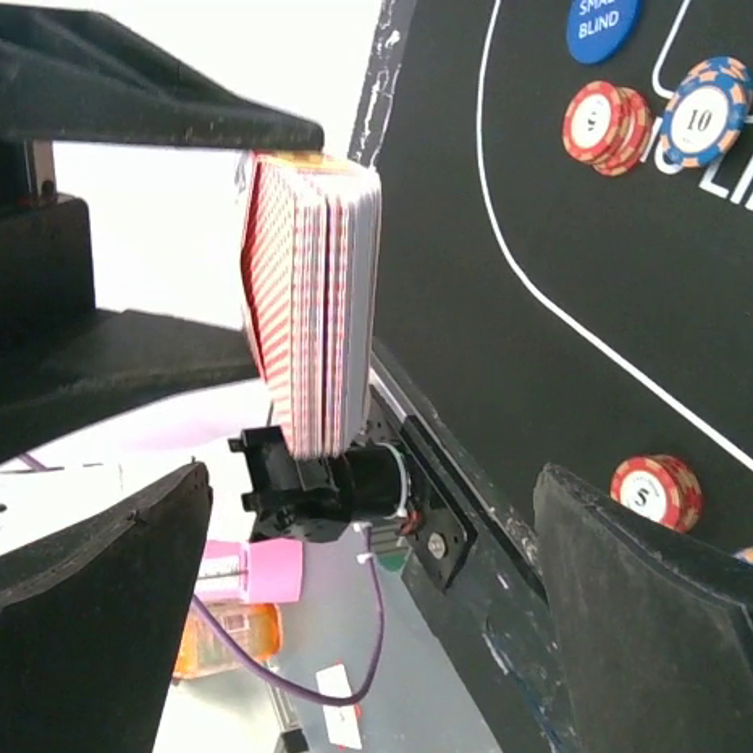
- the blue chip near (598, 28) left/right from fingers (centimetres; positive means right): +12.1
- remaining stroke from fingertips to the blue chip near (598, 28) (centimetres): 28.9
